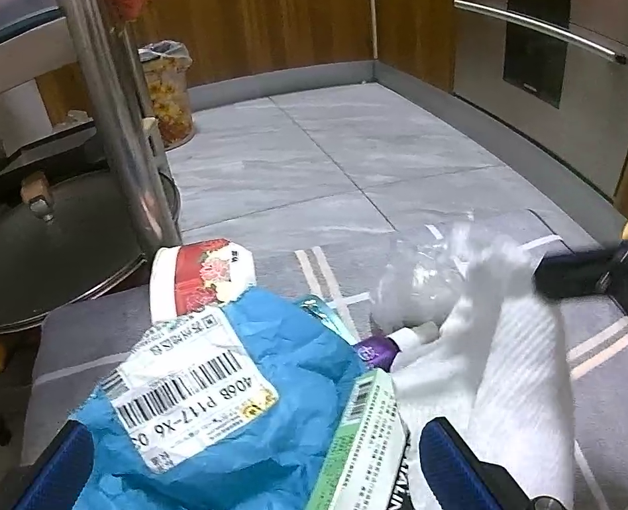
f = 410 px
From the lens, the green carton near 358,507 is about 15.7 cm away.
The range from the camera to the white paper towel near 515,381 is 15.6 cm.
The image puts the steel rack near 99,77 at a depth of 25.2 cm.
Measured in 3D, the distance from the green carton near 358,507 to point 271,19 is 146.1 cm.
